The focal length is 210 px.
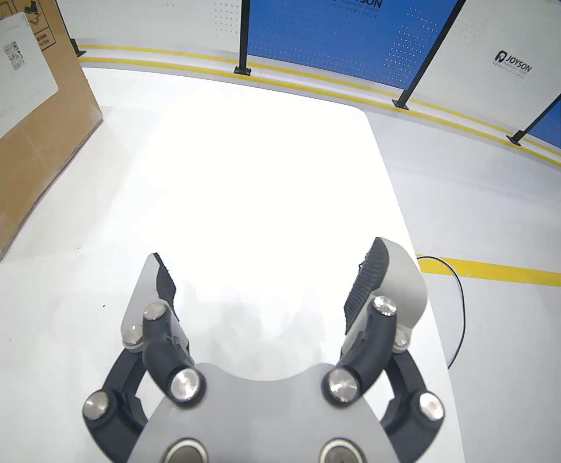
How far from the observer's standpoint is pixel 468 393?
0.679 metres

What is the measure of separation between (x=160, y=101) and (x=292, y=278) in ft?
1.173

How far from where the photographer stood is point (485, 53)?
1449mm

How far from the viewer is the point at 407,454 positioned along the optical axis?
54 millimetres

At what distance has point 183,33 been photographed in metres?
1.607

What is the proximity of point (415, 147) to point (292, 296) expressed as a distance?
5.941 feet

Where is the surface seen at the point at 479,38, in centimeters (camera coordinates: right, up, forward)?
(154.0, 148.9, 137.6)

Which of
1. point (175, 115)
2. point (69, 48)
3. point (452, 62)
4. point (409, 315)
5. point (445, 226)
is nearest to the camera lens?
point (409, 315)

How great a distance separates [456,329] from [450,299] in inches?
4.97

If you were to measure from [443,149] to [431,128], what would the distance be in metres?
0.270

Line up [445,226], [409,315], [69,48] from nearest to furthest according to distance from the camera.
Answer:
[409,315] → [69,48] → [445,226]

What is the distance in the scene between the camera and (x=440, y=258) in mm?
1011

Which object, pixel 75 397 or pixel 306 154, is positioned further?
pixel 306 154

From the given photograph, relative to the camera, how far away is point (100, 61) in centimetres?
158.4

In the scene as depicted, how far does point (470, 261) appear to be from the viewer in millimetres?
1021

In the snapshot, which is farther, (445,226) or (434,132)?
(434,132)

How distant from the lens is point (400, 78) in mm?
1716

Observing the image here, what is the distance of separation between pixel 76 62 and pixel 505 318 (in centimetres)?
151.9

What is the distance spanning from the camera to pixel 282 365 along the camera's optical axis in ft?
0.556

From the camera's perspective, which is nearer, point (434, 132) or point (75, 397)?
point (75, 397)

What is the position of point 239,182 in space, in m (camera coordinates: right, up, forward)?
(-0.046, 0.061, 0.264)

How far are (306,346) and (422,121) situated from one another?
2276 mm

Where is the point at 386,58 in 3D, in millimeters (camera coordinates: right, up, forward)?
(884, 1411, 1605)
